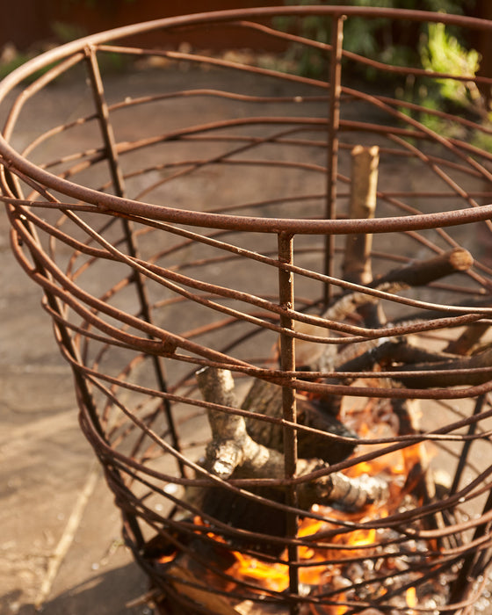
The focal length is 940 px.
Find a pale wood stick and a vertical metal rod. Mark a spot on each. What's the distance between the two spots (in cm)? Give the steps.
Pale wood stick: at (362, 210), depth ≈ 95.2 cm
Vertical metal rod: at (127, 226), depth ≈ 89.8 cm
Difference in the image plane ≈ 23.1 cm
Depth difference = 95.2 - 89.8 = 5.4 cm
Total distance = √(difference in the image plane² + depth difference²) = √(23.1² + 5.4²) = 23.7 cm
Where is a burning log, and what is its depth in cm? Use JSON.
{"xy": [269, 459], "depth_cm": 78.6}
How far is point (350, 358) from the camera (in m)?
0.836
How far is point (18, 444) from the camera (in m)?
1.168
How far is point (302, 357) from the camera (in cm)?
86.4
